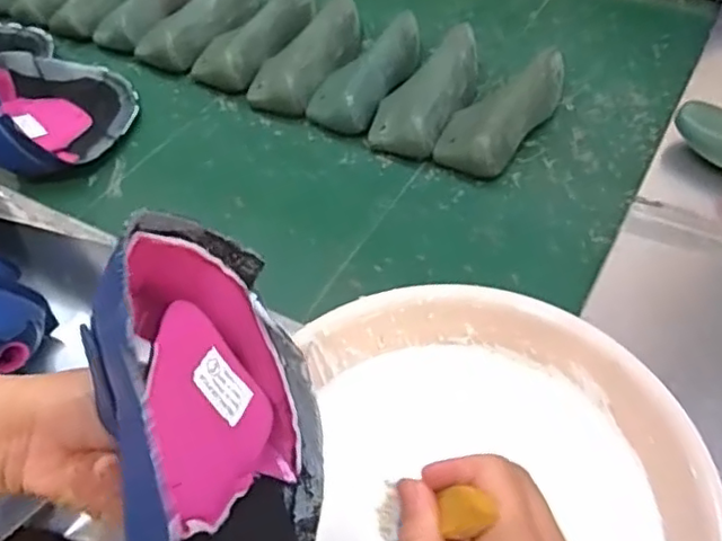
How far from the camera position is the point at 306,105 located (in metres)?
0.894

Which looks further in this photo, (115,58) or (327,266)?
(115,58)

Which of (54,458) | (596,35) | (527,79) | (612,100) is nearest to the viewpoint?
(54,458)

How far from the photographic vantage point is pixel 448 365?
52.2 centimetres

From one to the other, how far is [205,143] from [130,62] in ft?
0.815

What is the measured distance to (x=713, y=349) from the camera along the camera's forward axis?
24.31 inches

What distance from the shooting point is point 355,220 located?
78.0 centimetres

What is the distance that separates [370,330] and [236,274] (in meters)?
0.169

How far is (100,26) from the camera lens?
3.283 feet

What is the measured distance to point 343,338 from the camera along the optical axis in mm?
503

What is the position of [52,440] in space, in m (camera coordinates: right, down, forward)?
(-0.152, 0.084, 0.334)

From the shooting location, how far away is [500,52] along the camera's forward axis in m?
0.981

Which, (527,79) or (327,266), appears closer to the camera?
(327,266)

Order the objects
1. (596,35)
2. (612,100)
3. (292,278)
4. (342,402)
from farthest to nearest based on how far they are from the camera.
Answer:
(596,35) → (612,100) → (292,278) → (342,402)

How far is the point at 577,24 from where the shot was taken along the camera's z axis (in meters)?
1.015

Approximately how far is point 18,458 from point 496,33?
886 millimetres

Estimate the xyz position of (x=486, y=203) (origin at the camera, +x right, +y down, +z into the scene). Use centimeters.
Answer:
(14.5, -7.8, 78.5)

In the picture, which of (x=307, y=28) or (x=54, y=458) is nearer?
(x=54, y=458)

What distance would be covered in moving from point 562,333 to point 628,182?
14.72 inches

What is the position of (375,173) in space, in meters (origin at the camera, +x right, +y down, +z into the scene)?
(0.017, -0.120, 0.836)

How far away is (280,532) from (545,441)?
0.738ft

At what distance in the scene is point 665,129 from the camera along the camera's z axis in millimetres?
832
